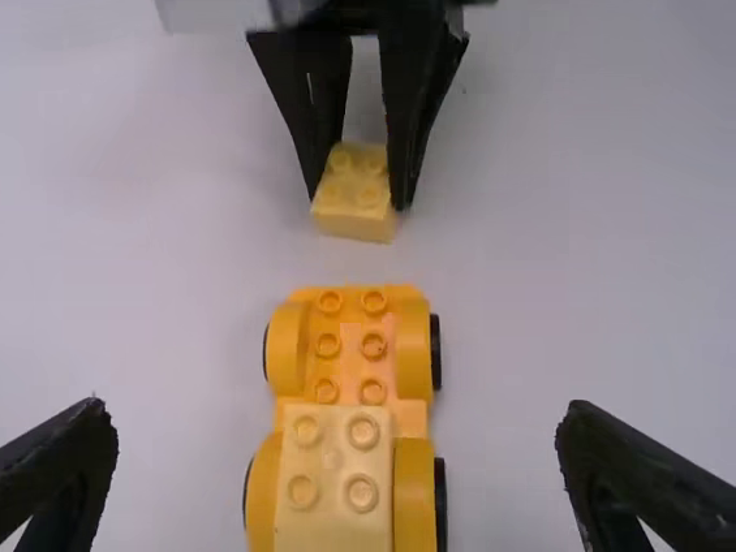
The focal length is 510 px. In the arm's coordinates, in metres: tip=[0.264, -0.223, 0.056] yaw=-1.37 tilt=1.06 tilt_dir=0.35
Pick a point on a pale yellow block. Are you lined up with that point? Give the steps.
Pale yellow block: at (335, 468)
Where the gripper would land if lowered vertically: (381, 474)
Gap right in the picture ≈ -0.013 m
Gap up in the picture ≈ 0.002 m
Picture right, in the arm's axes = (cos(yaw), sin(yaw)) = (cos(-1.37), sin(-1.37)) = (0.199, -0.980)
Picture up, in the arm's axes = (-sin(yaw), cos(yaw)) = (0.980, 0.199)
Move = gap right × picture right + gap up × picture up = -0.013 × (0.199, -0.980) + 0.002 × (0.980, 0.199) = (-0.001, 0.013) m
New position = tip + move = (0.264, -0.223) + (-0.001, 0.013) = (0.263, -0.210) m
Length of the move = √((-0.001)² + 0.013²) = 0.013 m
Lined up (within 0.02 m)? 0.013 < 0.02, so yes
